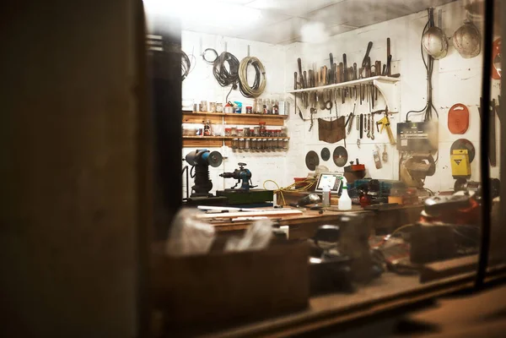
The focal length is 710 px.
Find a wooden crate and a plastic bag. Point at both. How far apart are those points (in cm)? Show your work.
Wooden crate: pixel (231, 286), depth ~ 274.1 cm
Plastic bag: pixel (189, 235), depth ~ 283.1 cm
Gap in the image plane ~ 25.5 cm
Depth gap = 283.1 - 274.1 = 9.0 cm
Distance = sqrt(gap in the image plane**2 + depth gap**2) = sqrt(25.5**2 + 9.0**2) = 27.0 cm
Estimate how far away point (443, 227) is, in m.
3.337
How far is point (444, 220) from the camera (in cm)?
333.6
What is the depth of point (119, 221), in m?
2.574
